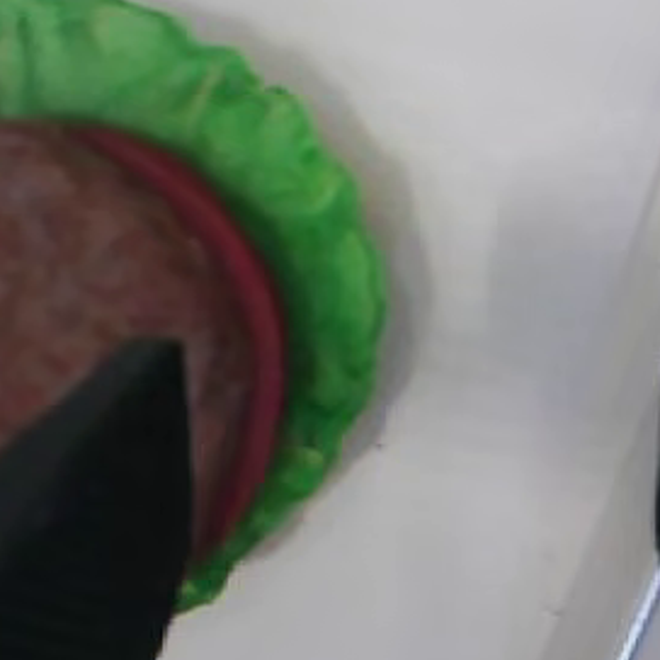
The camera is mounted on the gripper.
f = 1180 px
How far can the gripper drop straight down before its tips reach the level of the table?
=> Approximately 10.7 centimetres.
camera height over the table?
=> Approximately 22.3 centimetres.
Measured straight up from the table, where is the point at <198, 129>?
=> Approximately 2.2 centimetres.
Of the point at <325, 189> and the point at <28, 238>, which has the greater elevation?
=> The point at <28, 238>.
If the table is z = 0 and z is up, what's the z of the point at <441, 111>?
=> Approximately 0.0 centimetres.
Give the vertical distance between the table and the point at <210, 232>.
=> Approximately 3.4 centimetres.
